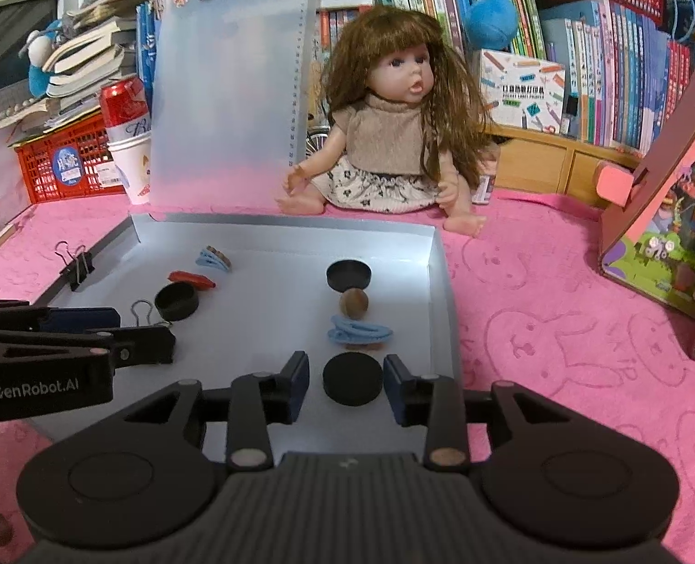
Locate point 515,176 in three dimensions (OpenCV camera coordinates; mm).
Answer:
(218, -137, 389)

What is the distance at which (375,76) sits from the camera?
11.07 inches

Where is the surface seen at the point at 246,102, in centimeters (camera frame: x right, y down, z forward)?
(-12.0, -21.2, 35.0)

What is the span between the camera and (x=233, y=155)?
1.217 ft

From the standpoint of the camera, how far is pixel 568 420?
6.3cm

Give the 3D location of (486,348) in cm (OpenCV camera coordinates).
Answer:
(8.9, 4.3, 20.4)

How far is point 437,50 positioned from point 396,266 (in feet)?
0.733

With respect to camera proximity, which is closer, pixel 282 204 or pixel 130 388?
pixel 130 388

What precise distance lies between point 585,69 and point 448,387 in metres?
0.463

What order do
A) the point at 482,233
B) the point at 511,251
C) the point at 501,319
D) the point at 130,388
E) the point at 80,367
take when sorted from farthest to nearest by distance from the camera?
the point at 482,233 → the point at 511,251 → the point at 501,319 → the point at 130,388 → the point at 80,367

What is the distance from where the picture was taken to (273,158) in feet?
1.194

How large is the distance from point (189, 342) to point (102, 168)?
445 mm

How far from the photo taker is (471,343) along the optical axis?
0.686 feet

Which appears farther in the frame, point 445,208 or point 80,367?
point 445,208

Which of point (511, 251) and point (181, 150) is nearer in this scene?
point (511, 251)

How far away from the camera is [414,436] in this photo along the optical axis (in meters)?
0.157

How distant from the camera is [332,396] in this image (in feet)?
0.575

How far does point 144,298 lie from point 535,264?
0.338m

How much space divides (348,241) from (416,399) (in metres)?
0.193

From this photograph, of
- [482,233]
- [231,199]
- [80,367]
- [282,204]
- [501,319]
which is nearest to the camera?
[80,367]

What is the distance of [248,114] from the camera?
0.355 metres

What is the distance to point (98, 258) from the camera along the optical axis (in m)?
0.254

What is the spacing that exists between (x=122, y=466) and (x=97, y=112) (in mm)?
544
